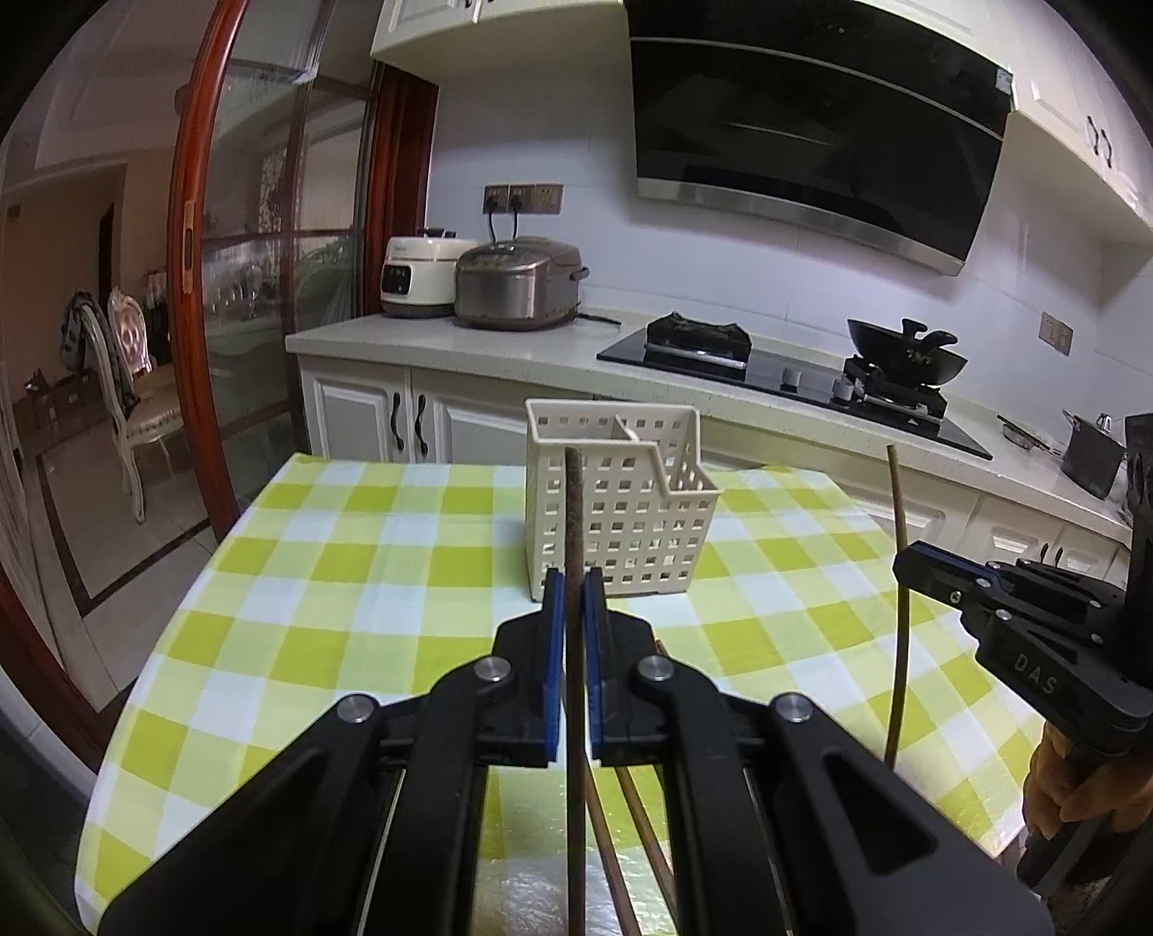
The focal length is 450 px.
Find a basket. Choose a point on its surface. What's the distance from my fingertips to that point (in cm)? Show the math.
Where the fingertips would meet: at (574, 590), depth ~ 13.1 cm
Basket: at (650, 502), depth ~ 32.4 cm
Forward = object depth - fingertip depth = 32.4 - 13.1 = 19.3 cm
Right of the fingertips ~ 5.6 cm
Down from the fingertips ~ -1.4 cm
Distance = sqrt(forward**2 + right**2 + down**2) = sqrt(19.3**2 + 5.6**2 + (-1.4)**2) = 20.1 cm
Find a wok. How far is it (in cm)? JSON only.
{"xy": [910, 358], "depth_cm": 65.8}
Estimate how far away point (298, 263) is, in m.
1.002
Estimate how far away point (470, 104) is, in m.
1.038
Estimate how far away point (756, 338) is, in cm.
110.0
